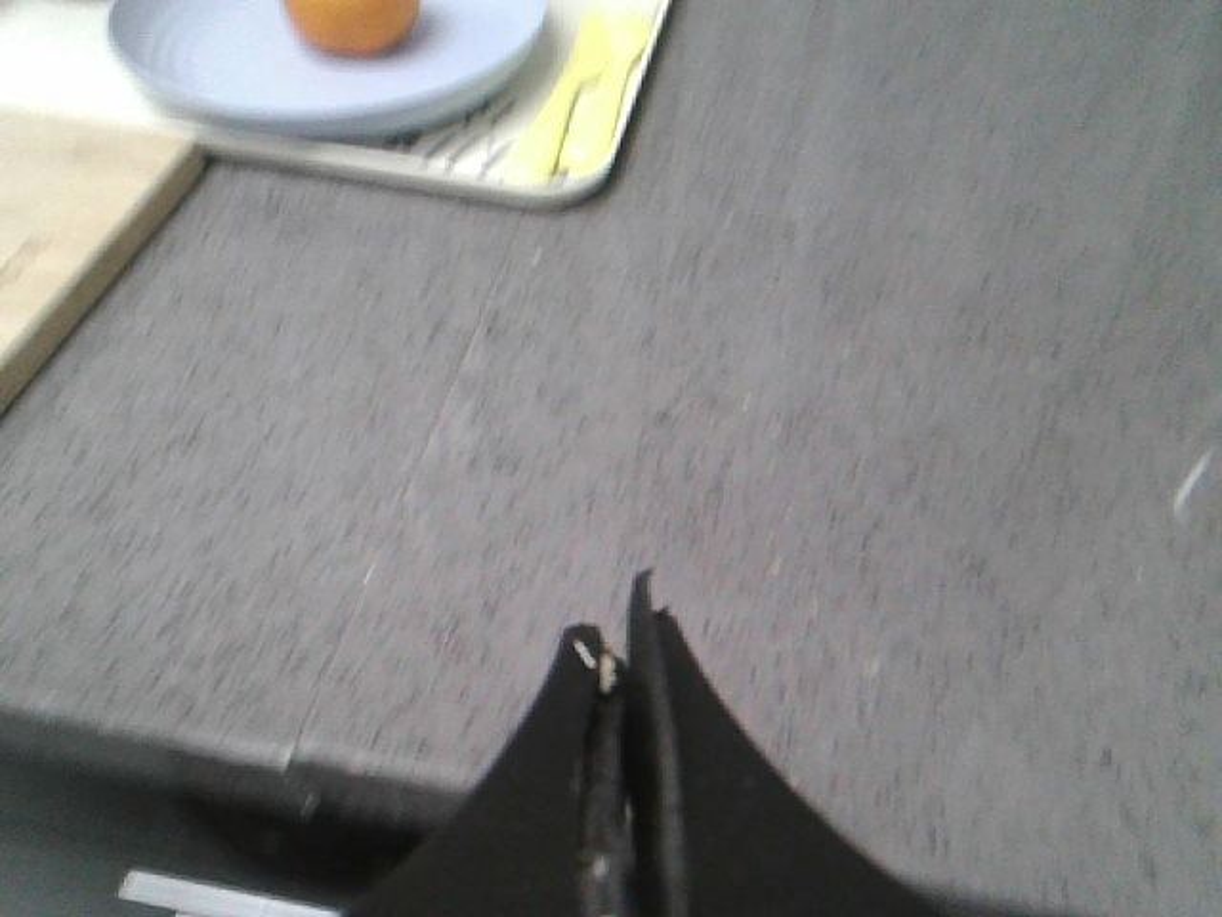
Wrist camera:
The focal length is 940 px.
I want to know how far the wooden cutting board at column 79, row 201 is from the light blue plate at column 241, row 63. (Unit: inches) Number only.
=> 5.8
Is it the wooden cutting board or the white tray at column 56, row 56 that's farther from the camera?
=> white tray
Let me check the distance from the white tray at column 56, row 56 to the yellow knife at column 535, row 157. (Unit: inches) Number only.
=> 10.9
